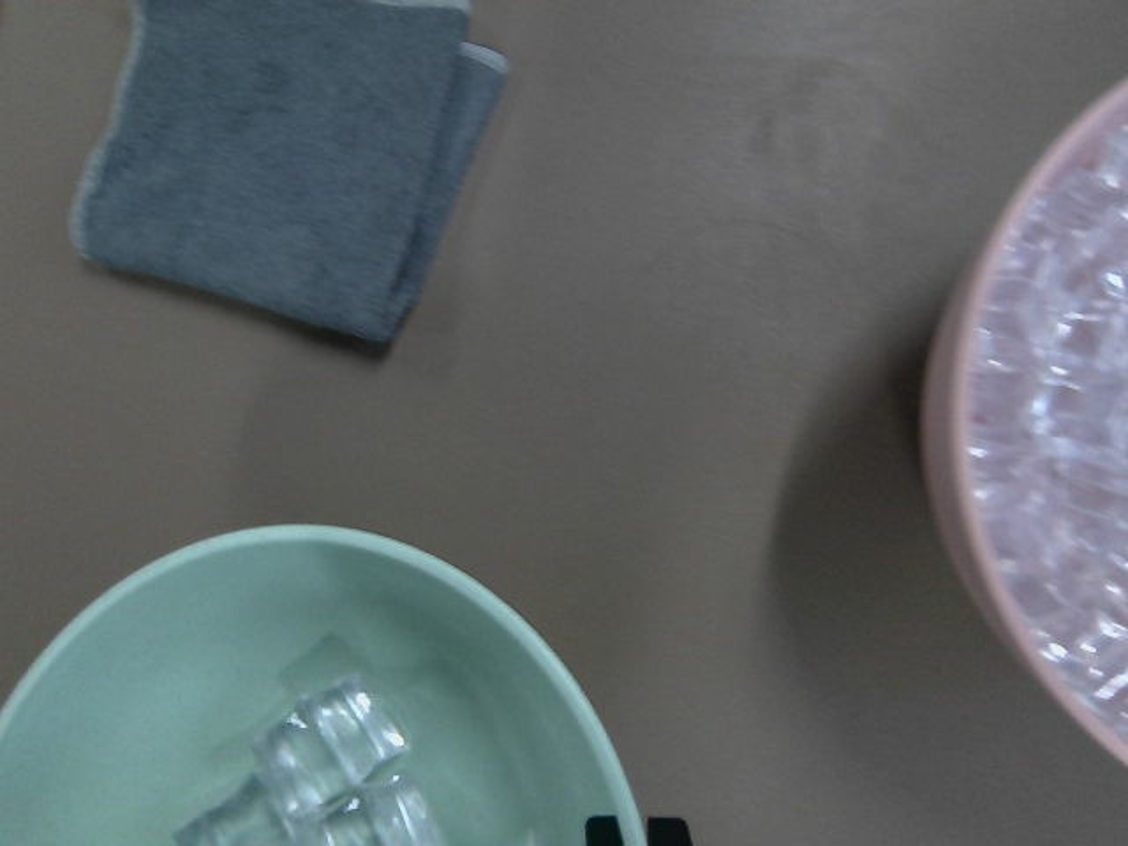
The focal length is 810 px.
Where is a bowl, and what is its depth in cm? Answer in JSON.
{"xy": [131, 723], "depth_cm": 18.4}
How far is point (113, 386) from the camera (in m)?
0.30
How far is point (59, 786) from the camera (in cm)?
17.5
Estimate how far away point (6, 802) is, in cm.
16.7
